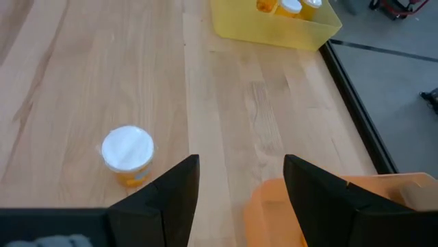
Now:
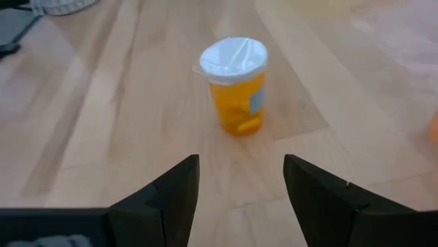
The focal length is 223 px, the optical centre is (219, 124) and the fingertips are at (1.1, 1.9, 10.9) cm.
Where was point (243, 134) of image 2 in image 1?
[130, 186]
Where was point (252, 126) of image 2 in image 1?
[137, 182]
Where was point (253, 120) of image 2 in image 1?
[138, 180]
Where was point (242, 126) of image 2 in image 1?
[130, 181]
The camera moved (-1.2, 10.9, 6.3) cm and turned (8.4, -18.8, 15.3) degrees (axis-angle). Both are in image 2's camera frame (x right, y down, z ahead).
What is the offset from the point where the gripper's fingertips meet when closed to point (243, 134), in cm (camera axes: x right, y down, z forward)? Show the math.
Match in image 1: (130, 186)
Lens distortion: small
Corrected for the turn = (130, 186) rotated by (-8.4, 18.8, -15.3) degrees = (227, 230)
Disparity in y = 230 - 134 = 96 px
Pixels from centre = 230 - 124 = 106 px
Depth = (focal length · move down - pixels from centre · move ahead) / disparity = (223 · 10.9 - 106 · 6.3) / 96 = (2430.7 - 667.8) / 96 = 1762.9 / 96 = 18.4 cm
Right of the camera = (x - centre x) · depth / focal length = (243 - 219) · 18.4 / 223 = 2.0 cm
Down from the camera = (y - centre y) · depth / focal length = (134 - 124) · 18.4 / 223 = 0.8 cm
From the fingertips = (right, down, depth) - fingertips = (2.0, 0.8, 18.4) - (1.1, 1.9, 10.9) = (0.9, -1.1, 7.5) cm
Between the fingers? no
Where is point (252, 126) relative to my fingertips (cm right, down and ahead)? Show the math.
Match in image 1: (137, 182)
Lens distortion: small
Corrected for the turn = (137, 182) rotated by (-8.4, 18.8, -15.3) degrees = (233, 225)
Disparity in y = 225 - 126 = 99 px
Pixels from centre = 225 - 124 = 101 px
Depth = (focal length · move down - pixels from centre · move ahead) / disparity = (223 · 10.9 - 101 · 6.3) / 99 = (2430.7 - 636.3) / 99 = 1794.4 / 99 = 18.1 cm
Right of the camera = (x - centre x) · depth / focal length = (252 - 219) · 18.1 / 223 = 2.7 cm
Down from the camera = (y - centre y) · depth / focal length = (126 - 124) · 18.1 / 223 = 0.2 cm
From the fingertips = (right, down, depth) - fingertips = (2.7, 0.2, 18.1) - (1.1, 1.9, 10.9) = (1.6, -1.7, 7.2) cm
Between the fingers? no
